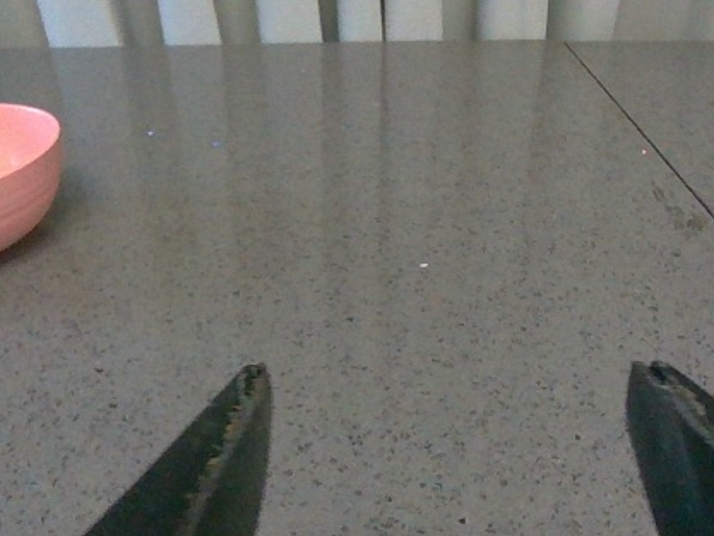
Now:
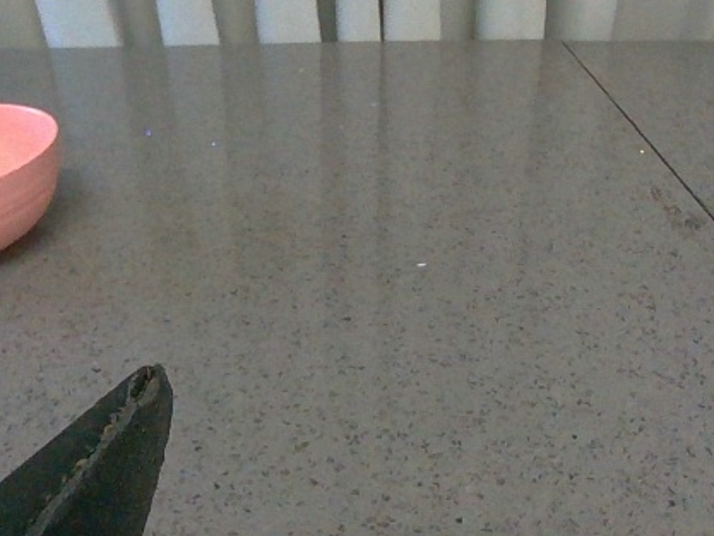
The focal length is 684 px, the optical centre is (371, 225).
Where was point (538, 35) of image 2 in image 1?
[540, 35]
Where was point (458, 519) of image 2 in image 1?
[461, 520]
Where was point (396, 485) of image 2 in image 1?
[399, 486]
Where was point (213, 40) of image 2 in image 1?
[214, 39]
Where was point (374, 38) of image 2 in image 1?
[375, 38]
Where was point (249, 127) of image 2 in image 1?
[250, 127]
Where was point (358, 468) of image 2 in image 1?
[361, 468]
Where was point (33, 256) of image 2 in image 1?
[35, 255]
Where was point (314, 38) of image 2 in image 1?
[315, 38]
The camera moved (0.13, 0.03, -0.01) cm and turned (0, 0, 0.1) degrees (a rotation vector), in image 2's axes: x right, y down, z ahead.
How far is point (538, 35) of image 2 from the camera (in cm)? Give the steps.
Match in image 1: (540, 35)
Lens distortion: small
Corrected for the turn = (540, 35) rotated by (0, 0, -0.1) degrees = (540, 35)
Shift in x = 540 - 538 = 2 px, too small to triangulate
Depth ~ 72.3 cm
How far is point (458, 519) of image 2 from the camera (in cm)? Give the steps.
Match in image 1: (461, 520)
Lens distortion: small
Corrected for the turn = (461, 520) rotated by (0, 0, -0.1) degrees = (462, 520)
Shift in x = 462 - 458 = 4 px, too small to triangulate
Depth ~ 22.3 cm
